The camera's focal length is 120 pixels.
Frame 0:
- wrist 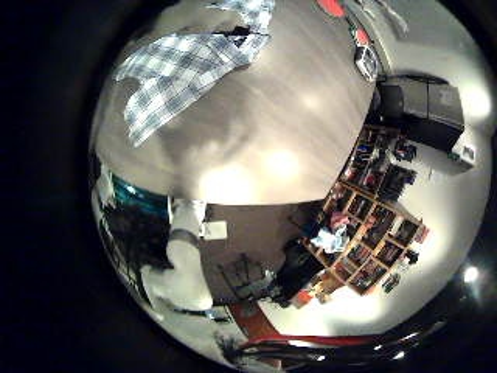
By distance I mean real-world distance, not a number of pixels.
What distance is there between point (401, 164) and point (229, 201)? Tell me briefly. My estimate is 2059 mm.
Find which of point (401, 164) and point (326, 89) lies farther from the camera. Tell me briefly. The more distant is point (401, 164).
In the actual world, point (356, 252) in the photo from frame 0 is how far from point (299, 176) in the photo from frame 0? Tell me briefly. That's roughly 2015 mm.
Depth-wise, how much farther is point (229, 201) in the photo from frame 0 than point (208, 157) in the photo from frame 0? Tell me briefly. by 62 mm
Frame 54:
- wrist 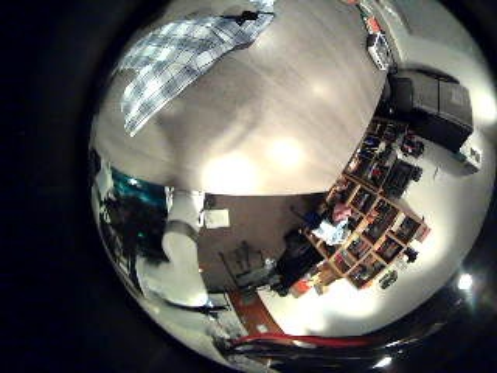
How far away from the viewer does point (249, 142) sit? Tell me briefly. It's roughly 265 mm from the lens.
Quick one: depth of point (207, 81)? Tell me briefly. Somewhere near 160 mm.
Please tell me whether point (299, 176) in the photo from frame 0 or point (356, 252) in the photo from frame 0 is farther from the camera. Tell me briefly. I think point (356, 252) in the photo from frame 0.
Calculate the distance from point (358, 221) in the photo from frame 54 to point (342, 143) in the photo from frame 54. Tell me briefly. They're about 1873 mm apart.
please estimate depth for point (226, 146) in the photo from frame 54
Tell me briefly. Its depth is about 238 mm.
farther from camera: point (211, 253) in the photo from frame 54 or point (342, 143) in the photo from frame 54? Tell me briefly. It's point (211, 253) in the photo from frame 54.
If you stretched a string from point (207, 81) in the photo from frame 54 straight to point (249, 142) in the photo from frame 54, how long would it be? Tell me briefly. About 165 mm, straight-line.
